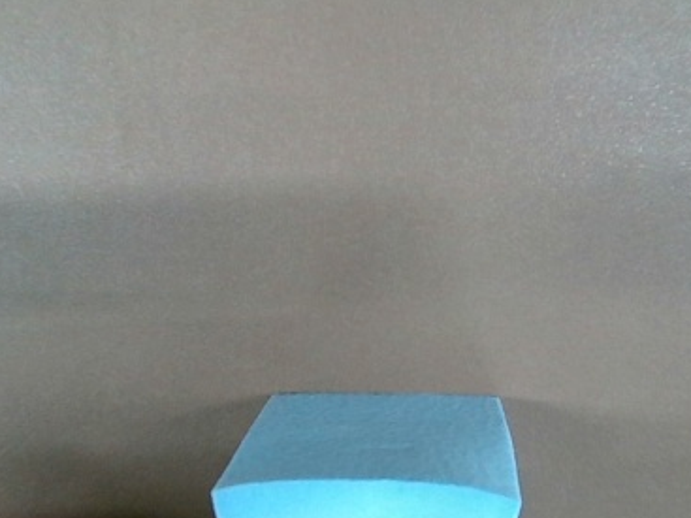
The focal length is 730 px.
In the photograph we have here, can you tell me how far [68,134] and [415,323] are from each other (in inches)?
3.95

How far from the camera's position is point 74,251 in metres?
0.197

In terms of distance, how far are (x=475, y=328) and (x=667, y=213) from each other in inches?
2.24

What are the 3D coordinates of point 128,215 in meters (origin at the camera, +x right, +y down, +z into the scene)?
(-0.055, -0.011, 0.194)

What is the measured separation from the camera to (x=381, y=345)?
19.0 centimetres

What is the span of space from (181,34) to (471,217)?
8.5 centimetres

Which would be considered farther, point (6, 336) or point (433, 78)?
point (6, 336)

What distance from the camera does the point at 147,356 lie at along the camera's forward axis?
0.198 meters

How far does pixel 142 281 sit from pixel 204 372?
0.029m

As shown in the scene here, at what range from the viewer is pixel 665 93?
175 mm

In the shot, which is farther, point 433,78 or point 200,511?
point 200,511

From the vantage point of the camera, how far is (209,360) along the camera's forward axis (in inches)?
7.73

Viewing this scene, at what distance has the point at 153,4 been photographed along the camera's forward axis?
0.187 m

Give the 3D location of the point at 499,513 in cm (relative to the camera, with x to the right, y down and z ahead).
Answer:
(2.9, 4.7, 13.1)

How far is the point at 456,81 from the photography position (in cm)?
18.1

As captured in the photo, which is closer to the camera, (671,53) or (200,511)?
(671,53)

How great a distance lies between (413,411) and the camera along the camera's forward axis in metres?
0.175

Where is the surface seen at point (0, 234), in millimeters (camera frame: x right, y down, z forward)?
(-89, -6, 199)

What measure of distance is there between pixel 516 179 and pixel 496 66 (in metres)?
0.028

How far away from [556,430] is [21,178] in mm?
154

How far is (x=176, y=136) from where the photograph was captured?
19.1 centimetres
